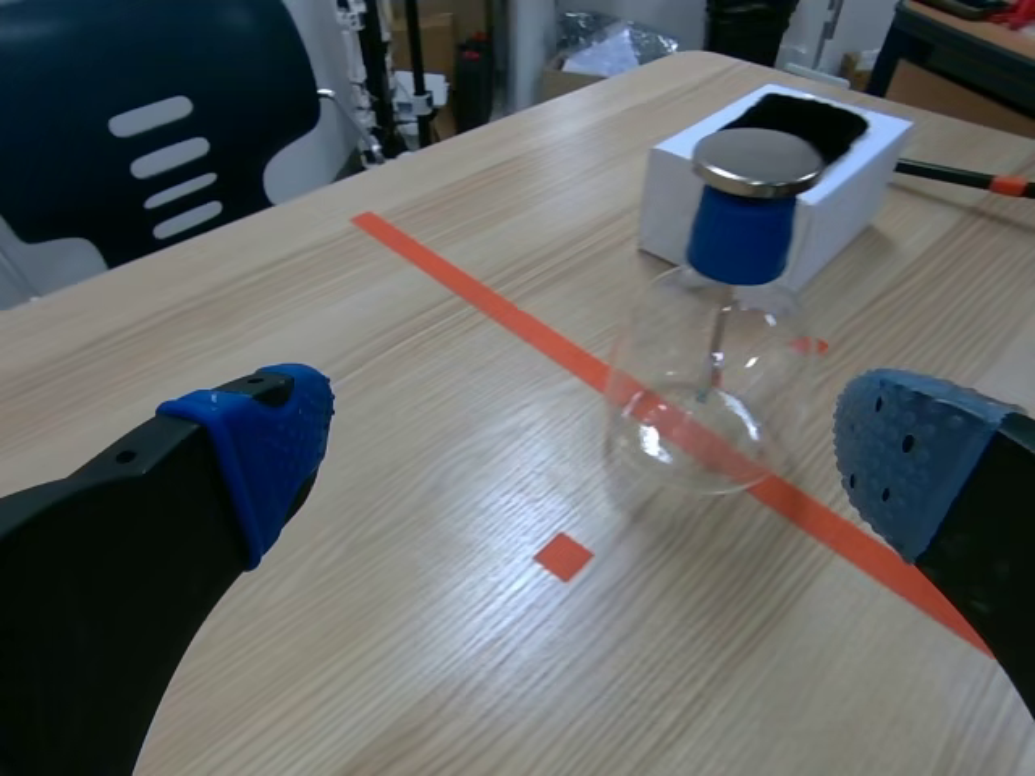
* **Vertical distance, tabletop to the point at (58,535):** 19.9 cm
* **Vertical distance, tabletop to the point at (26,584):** 19.9 cm
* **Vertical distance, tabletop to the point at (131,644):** 18.2 cm
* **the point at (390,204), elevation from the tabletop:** 0.0 cm
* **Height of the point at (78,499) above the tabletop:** 20.0 cm
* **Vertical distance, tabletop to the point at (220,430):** 18.9 cm
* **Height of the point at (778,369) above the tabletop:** 7.4 cm
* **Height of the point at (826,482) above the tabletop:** 0.0 cm
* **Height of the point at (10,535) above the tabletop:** 20.3 cm
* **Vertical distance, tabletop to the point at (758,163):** 15.0 cm
